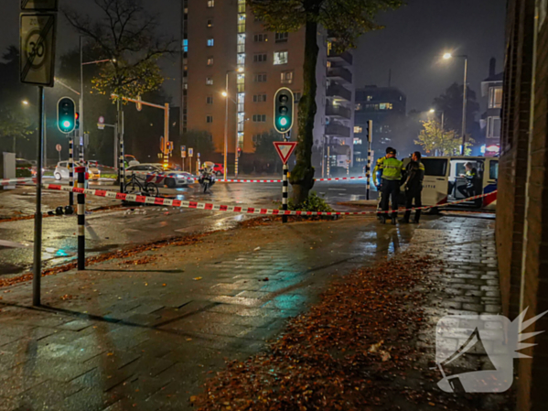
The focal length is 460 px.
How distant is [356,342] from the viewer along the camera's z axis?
387 centimetres

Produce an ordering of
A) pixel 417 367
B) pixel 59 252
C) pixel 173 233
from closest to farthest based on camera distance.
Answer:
pixel 417 367 < pixel 59 252 < pixel 173 233

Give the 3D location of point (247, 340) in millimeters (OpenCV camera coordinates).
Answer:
(-232, 1170, 4007)

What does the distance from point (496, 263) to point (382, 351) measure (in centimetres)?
431

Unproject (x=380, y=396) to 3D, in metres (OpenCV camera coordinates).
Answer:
(0.69, 1.24, 3.03)

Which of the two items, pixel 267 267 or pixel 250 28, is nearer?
pixel 267 267

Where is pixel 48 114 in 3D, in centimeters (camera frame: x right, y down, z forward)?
(-3399, -1362, 6811)

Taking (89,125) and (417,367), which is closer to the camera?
(417,367)

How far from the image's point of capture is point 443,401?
9.86 ft

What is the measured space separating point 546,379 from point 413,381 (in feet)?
4.12

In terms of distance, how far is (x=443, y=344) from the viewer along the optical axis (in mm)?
3889

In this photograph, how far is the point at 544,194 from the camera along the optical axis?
2094 millimetres

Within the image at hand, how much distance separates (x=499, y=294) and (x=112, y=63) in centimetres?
3156

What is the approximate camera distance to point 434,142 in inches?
2321

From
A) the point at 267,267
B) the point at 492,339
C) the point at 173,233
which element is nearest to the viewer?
the point at 492,339

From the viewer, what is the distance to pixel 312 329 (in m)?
4.16

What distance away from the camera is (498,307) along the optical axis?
16.3 ft

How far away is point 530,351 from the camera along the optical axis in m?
2.22

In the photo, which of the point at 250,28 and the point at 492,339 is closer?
the point at 492,339

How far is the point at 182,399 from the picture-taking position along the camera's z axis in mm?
3034

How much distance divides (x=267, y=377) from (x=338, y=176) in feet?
222

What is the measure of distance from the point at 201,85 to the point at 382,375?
69423 millimetres

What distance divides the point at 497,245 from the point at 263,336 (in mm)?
5230
